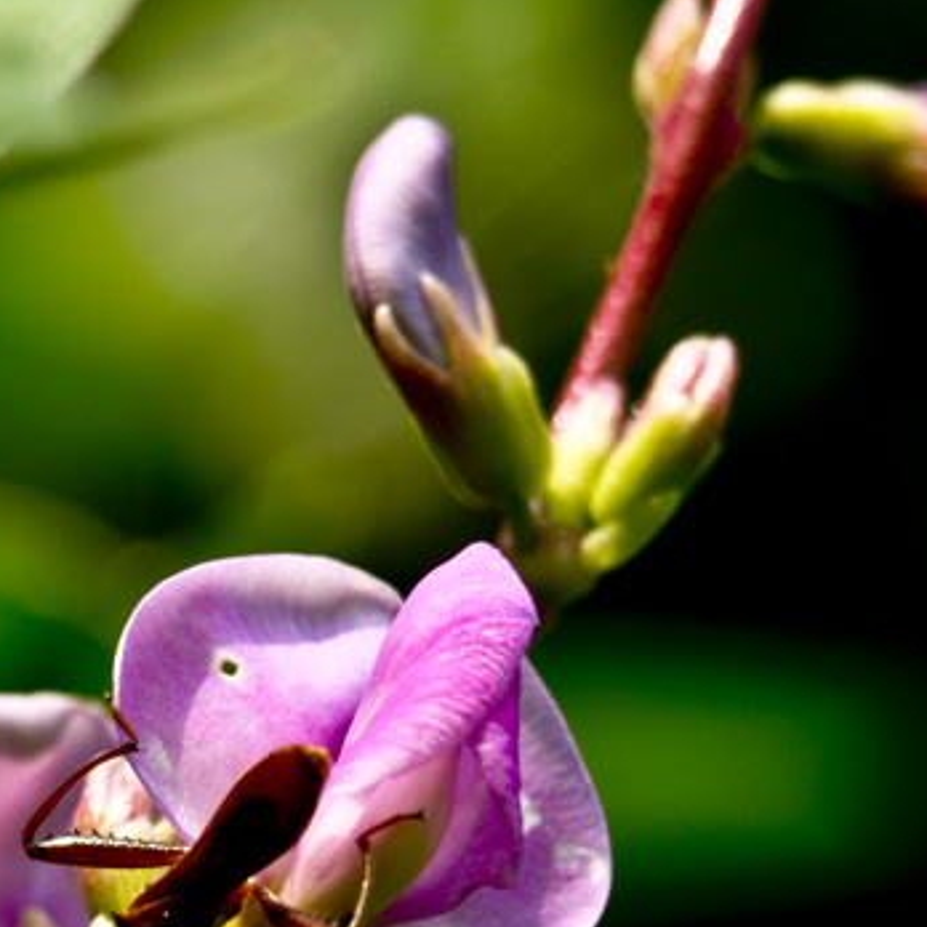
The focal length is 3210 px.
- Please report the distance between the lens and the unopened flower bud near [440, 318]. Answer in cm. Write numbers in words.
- thirteen centimetres
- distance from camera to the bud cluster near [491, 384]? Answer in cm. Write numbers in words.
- twelve centimetres
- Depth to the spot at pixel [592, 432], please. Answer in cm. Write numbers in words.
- thirteen centimetres
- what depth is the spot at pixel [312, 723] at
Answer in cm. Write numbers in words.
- eleven centimetres
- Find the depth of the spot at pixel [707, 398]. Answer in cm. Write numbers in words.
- thirteen centimetres
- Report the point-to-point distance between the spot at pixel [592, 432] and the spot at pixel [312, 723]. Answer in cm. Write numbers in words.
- two centimetres
